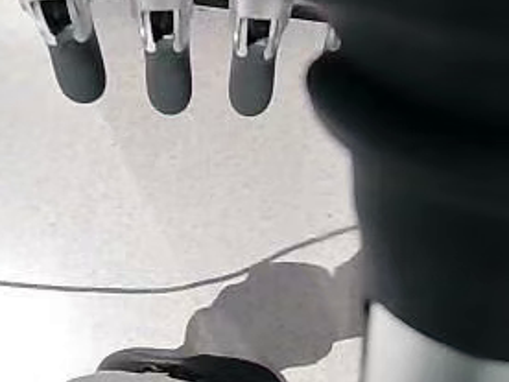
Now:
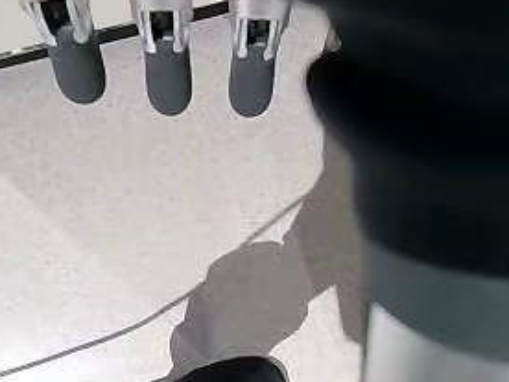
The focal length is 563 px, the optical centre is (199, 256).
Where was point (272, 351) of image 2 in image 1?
[284, 370]
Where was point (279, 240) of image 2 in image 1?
[333, 266]
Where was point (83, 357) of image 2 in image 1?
[103, 300]
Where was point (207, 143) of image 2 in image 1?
[302, 144]
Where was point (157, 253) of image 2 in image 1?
[211, 230]
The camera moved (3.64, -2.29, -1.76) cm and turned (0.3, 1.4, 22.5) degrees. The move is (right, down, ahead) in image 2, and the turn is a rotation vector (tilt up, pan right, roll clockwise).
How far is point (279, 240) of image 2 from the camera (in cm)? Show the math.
Match in image 1: (333, 266)
Lens distortion: small
Without the rotation = (333, 266) rotated by (-0.3, -1.4, -22.5) degrees = (313, 220)
Shift in x = 313 − 279 = 34 px
Pixels from centre = 313 − 199 = 114 px
Depth = (focal length × move right − pixels from centre × move ahead) ÷ shift = (563 × 3.64 − 114 × (-1.76)) ÷ 34 = (2049.32 − (-200.64)) ÷ 34 = 2249.96 ÷ 34 = 66.2 cm
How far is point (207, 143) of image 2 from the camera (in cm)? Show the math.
Match in image 1: (302, 144)
Lens distortion: small
Without the rotation = (302, 144) rotated by (-0.3, -1.4, -22.5) degrees = (238, 119)
Shift in x = 238 − 207 = 31 px
Pixels from centre = 238 − 199 = 39 px
Depth = (focal length × move right − pixels from centre × move ahead) ÷ shift = (563 × 3.64 − 39 × (-1.76)) ÷ 31 = (2049.32 − (-68.64)) ÷ 31 = 2117.96 ÷ 31 = 68.3 cm
